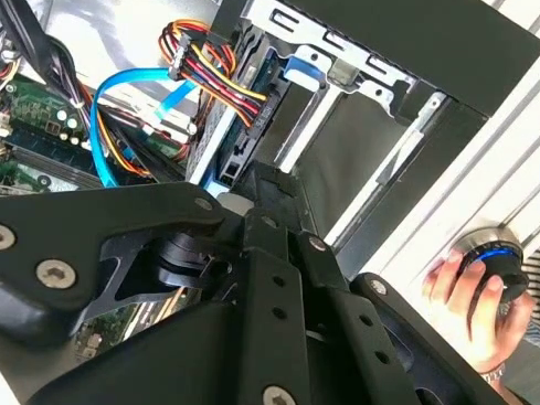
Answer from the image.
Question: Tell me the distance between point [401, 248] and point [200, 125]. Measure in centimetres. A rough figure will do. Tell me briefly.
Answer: Somewhere around 28 centimeters.

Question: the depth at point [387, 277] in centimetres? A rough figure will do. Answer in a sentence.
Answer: Its depth is about 49 centimeters.

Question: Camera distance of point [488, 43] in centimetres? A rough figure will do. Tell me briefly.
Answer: Estimated at 19 centimeters.

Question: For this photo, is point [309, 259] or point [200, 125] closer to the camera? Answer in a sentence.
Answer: Point [309, 259] is the nearer one.

